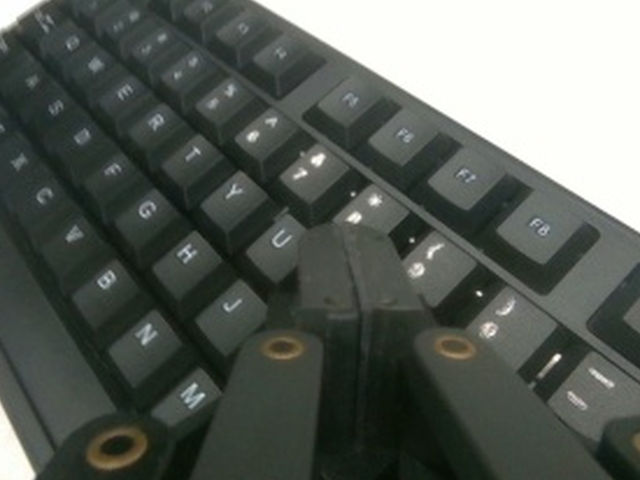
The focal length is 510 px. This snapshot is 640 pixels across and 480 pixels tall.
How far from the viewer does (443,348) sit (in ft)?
0.22

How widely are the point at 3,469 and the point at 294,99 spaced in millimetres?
123

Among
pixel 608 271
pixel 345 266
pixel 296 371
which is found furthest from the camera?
pixel 608 271

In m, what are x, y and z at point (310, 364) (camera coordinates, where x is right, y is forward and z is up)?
(-0.001, 0.064, -0.016)

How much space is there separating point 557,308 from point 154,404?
0.282ft

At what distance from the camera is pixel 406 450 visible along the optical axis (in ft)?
0.25

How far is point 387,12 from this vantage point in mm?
182

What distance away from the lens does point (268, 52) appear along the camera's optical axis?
0.15m

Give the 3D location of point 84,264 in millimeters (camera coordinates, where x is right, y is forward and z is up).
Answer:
(-60, 126, -6)

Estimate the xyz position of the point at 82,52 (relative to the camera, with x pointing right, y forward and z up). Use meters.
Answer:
(-0.080, 0.166, 0.063)

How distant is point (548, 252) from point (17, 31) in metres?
0.20

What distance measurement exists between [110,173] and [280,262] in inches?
2.32

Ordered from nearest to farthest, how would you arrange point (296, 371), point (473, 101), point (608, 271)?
point (296, 371)
point (608, 271)
point (473, 101)

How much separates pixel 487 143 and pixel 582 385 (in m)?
0.06

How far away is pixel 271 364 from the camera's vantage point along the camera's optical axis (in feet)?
0.21

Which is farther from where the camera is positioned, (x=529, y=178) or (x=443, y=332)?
(x=529, y=178)

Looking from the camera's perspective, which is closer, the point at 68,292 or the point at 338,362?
the point at 338,362

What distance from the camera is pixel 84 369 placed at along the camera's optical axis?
0.11m

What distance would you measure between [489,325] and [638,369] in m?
0.03

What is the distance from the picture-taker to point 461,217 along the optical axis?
0.11 metres

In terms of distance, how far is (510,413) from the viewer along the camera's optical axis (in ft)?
0.19

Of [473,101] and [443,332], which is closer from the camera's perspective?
[443,332]

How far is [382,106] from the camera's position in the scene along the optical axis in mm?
133
